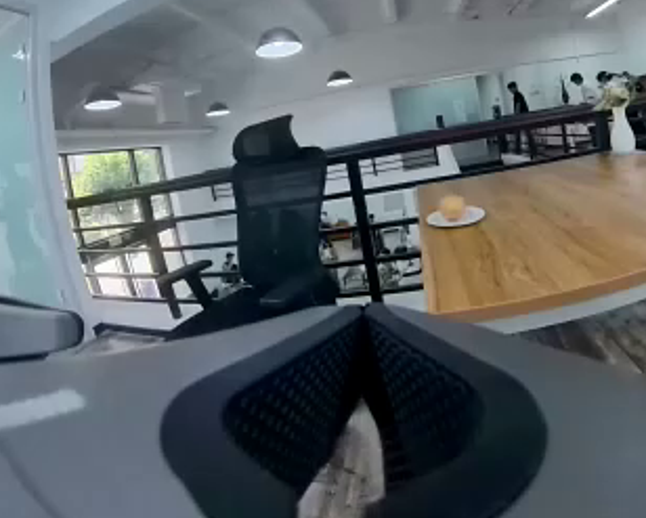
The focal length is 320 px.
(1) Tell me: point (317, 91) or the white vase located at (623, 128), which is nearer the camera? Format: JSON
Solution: {"value": "white vase located at (623, 128)"}
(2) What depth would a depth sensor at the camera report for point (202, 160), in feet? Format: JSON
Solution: {"value_ft": 21.9}
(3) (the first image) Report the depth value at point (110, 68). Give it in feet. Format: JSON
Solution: {"value_ft": 14.1}
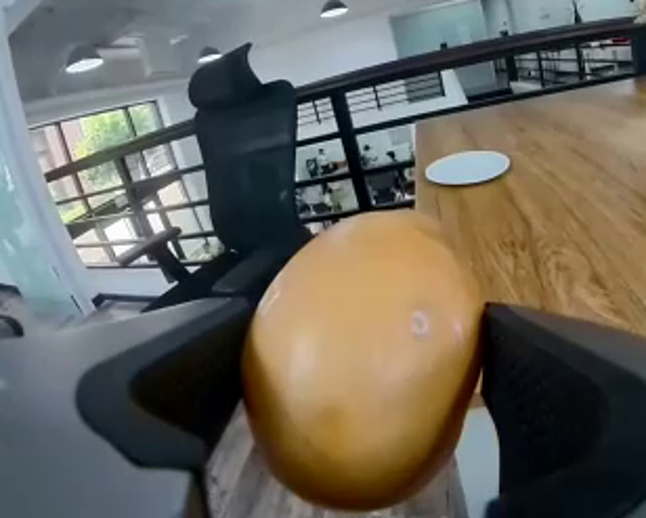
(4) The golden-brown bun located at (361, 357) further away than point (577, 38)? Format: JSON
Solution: {"value": false}
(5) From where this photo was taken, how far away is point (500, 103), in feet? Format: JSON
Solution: {"value_ft": 2.9}
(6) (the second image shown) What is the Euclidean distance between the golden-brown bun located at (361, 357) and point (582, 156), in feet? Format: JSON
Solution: {"value_ft": 1.9}
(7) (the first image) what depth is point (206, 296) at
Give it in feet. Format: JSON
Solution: {"value_ft": 4.5}
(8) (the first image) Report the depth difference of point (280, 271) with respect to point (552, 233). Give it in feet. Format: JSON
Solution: {"value_ft": 2.5}
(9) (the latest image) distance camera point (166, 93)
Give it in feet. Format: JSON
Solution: {"value_ft": 17.3}
